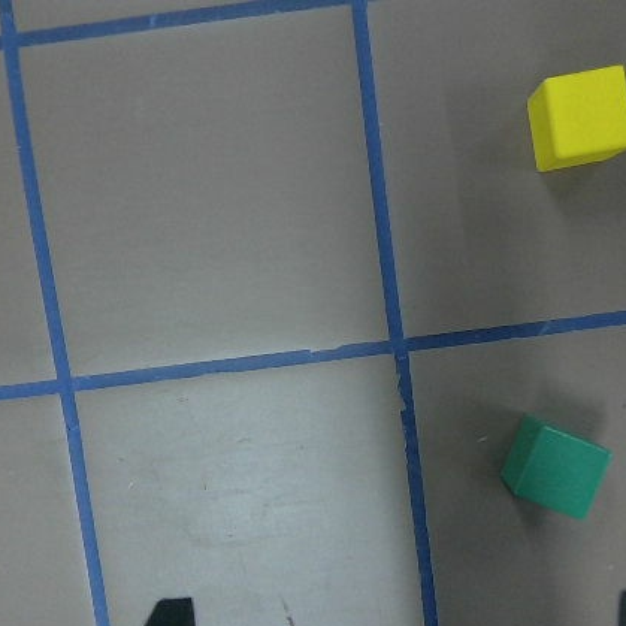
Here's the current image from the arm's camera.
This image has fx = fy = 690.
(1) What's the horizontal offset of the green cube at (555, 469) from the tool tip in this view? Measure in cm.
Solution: right by 12.4
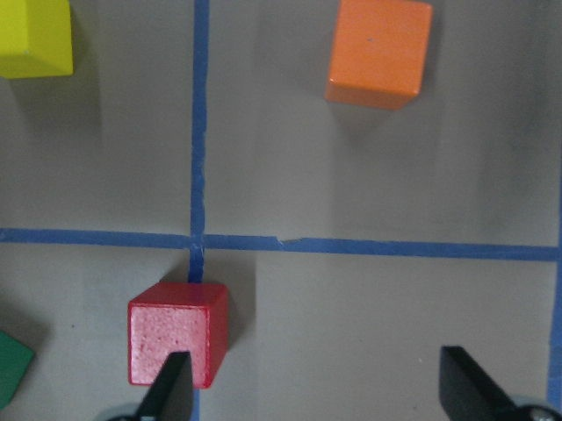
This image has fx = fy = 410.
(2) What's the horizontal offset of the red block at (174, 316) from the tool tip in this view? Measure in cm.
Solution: left by 7.4
